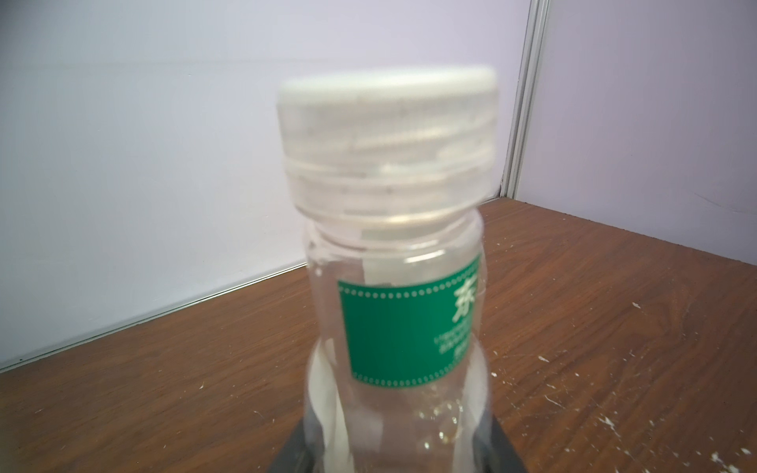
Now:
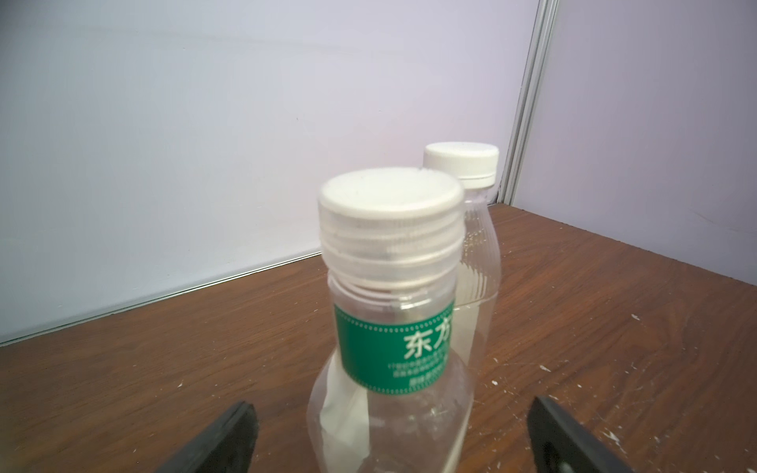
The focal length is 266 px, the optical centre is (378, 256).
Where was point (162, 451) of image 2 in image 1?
[188, 446]
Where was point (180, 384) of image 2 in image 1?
[201, 386]
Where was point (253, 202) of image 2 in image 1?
[260, 213]
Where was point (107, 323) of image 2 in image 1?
[133, 333]
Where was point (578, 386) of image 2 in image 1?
[576, 374]
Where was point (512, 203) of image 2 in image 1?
[515, 197]
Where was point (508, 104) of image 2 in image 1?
[505, 99]
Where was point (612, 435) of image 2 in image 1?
[607, 420]
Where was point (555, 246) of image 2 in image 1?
[557, 238]
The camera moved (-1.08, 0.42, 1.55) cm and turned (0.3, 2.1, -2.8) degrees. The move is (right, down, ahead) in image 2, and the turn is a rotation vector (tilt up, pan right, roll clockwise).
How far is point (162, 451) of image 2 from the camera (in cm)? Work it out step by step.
In image 1: (188, 446)
Lens distortion: small, but non-square pixels can throw off triangulation
Estimated depth ≈ 20.6 cm
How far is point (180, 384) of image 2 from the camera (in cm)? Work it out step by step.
In image 1: (201, 386)
Lens distortion: small, but non-square pixels can throw off triangulation
Estimated depth ≈ 25.6 cm
